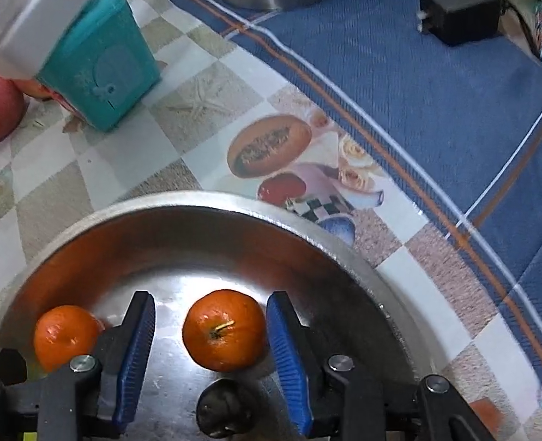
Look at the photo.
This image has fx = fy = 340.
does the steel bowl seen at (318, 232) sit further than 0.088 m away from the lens yes
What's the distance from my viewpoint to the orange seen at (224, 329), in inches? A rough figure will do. ~5 in
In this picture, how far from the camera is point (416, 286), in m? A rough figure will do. ~0.15 m
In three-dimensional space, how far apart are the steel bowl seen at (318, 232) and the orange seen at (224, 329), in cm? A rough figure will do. ~5 cm
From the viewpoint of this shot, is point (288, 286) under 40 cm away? yes
